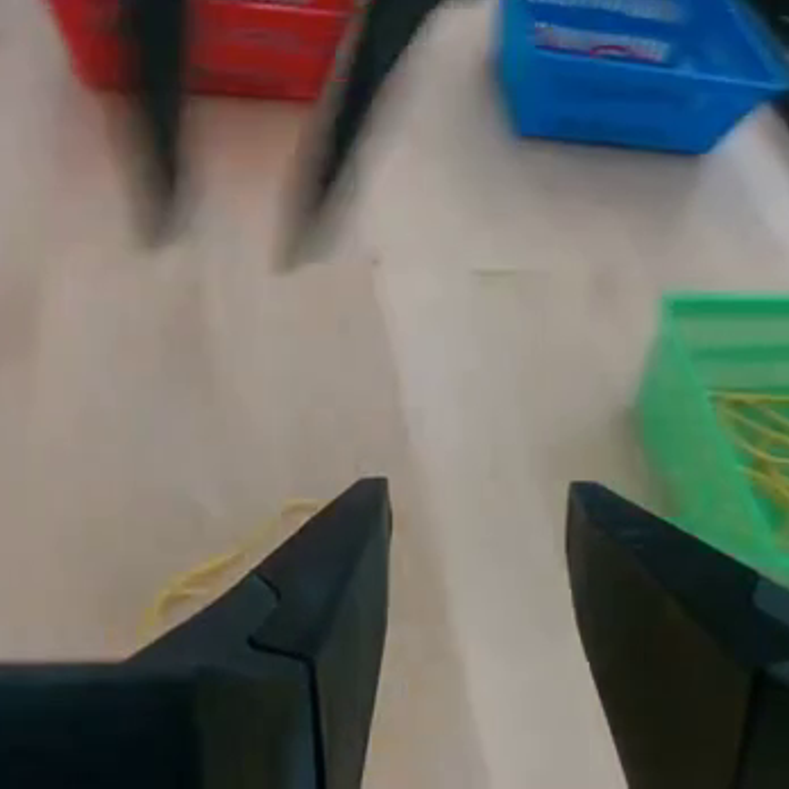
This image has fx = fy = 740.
To spot the blue basket located at (x=581, y=26) near the end of an edge-to-edge sweep of the photo, should the sweep begin at the right or left edge?
left
Pulling the blue basket located at (x=581, y=26) to centre it in the picture: is the trailing edge its left or right side?
right
